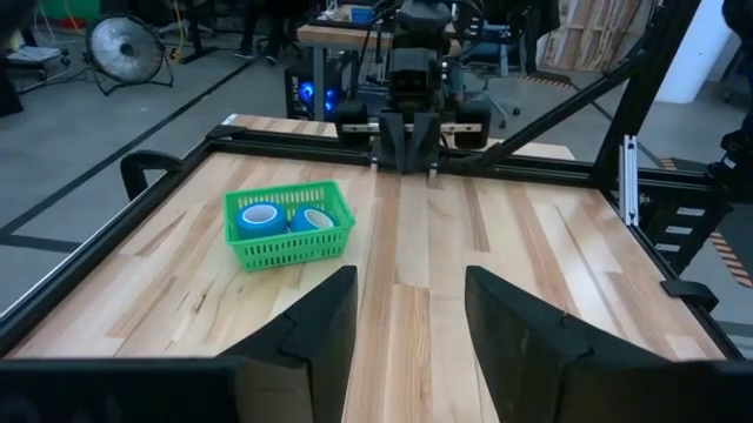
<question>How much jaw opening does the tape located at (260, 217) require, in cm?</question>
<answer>5.9</answer>
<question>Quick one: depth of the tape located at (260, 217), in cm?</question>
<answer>48.3</answer>
